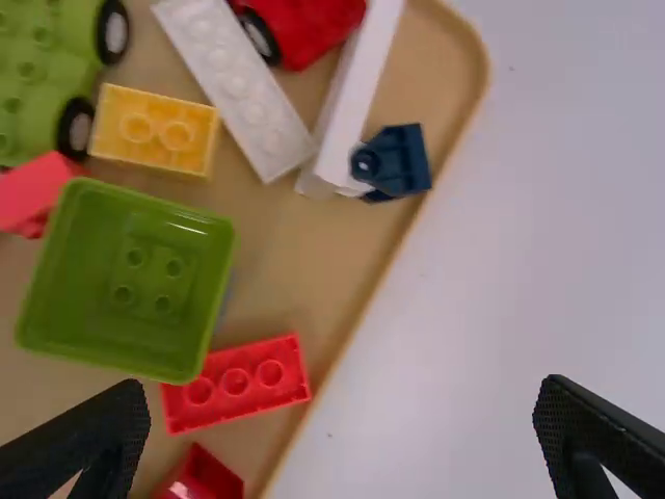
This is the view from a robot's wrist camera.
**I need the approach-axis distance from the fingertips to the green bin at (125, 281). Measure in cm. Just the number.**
6.8

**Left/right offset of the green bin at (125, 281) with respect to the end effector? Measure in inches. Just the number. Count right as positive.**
-3.4

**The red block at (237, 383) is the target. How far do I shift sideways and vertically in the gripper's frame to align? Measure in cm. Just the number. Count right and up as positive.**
[-4.8, -6.2]

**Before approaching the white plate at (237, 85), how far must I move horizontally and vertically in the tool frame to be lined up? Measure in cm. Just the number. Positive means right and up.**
[-5.0, 6.0]

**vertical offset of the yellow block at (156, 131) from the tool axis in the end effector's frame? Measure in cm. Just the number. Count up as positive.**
4.3

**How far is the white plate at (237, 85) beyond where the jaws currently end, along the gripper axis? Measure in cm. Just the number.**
13.8

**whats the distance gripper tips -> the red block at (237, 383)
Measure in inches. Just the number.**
4.2

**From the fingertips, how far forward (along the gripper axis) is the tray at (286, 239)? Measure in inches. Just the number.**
4.7

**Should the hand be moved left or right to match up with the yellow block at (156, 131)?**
left

